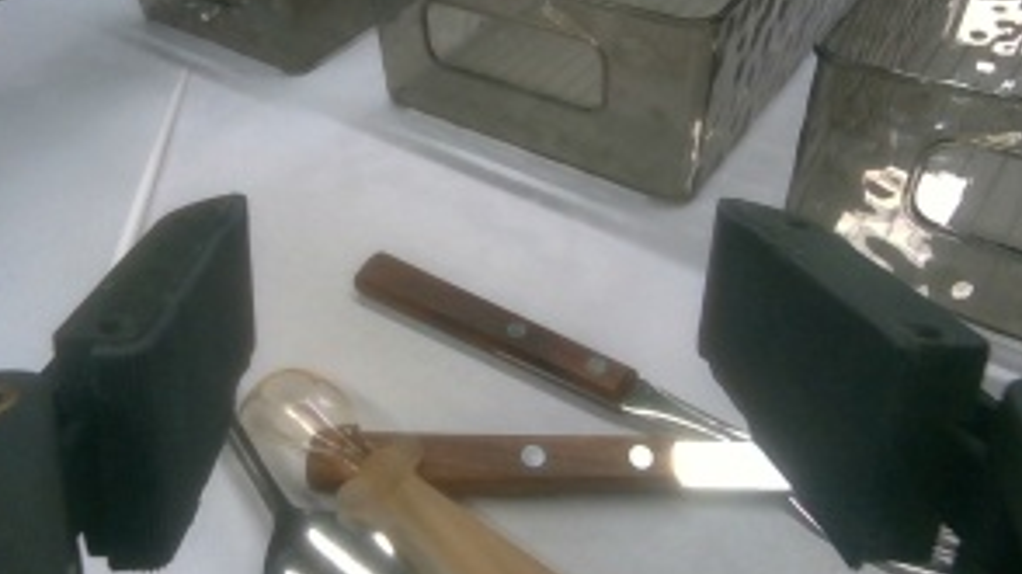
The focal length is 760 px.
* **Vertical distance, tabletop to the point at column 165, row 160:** 0.0 cm.
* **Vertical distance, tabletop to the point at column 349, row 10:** 1.9 cm.
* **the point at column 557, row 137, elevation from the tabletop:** 1.5 cm.
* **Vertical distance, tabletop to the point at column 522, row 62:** 1.9 cm.
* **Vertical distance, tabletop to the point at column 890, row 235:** 2.5 cm.
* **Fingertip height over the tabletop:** 11.6 cm.
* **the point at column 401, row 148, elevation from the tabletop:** 0.0 cm.
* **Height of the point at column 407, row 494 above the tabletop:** 1.8 cm.
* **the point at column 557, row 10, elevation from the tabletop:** 7.0 cm.
